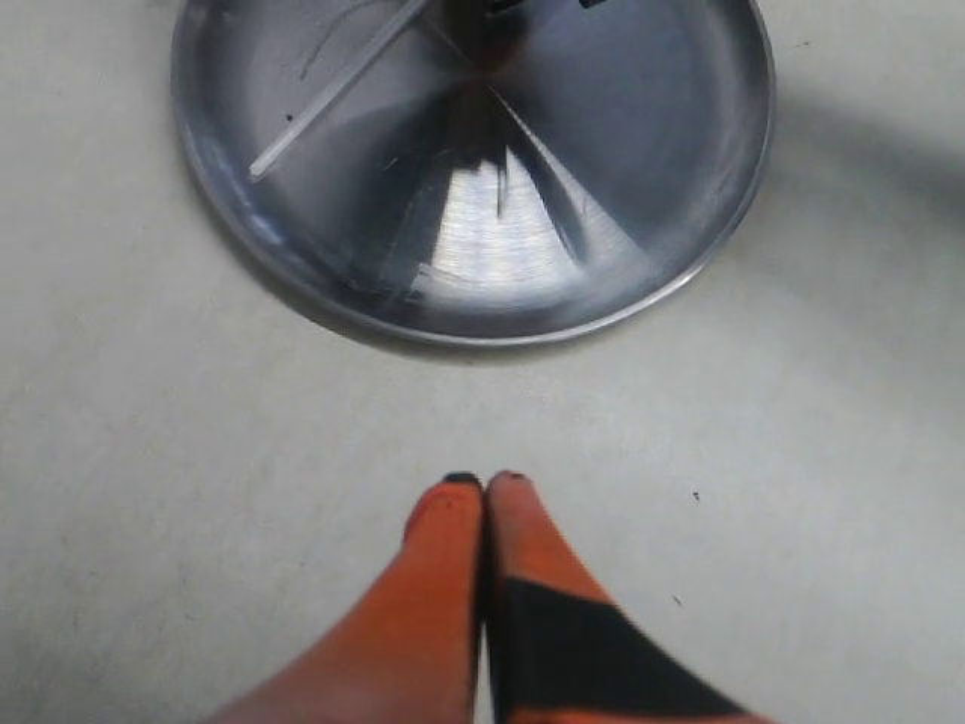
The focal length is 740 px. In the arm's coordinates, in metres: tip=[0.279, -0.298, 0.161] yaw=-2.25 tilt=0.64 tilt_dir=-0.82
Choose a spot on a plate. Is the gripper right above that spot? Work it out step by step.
Plate: at (664, 136)
Spot straight below the gripper: (438, 532)
Gap right in the image ≈ 0.097 m
Gap up in the image ≈ 0.171 m
Image right, in the arm's axes = (cos(yaw), sin(yaw)) = (cos(-2.25), sin(-2.25)) = (-0.628, -0.778)
Image up, in the arm's axes = (-sin(yaw), cos(yaw)) = (0.778, -0.628)
Move = gap right × image right + gap up × image up = 0.097 × (-0.628, -0.778) + 0.171 × (0.778, -0.628) = (0.072, -0.183) m
New position = tip + move = (0.279, -0.298) + (0.072, -0.183) = (0.351, -0.481) m
Distance to move = √(0.072² + (-0.183)²) = 0.197 m
Lined up (within 0.02 m)? 0.197 ≥ 0.02, so no
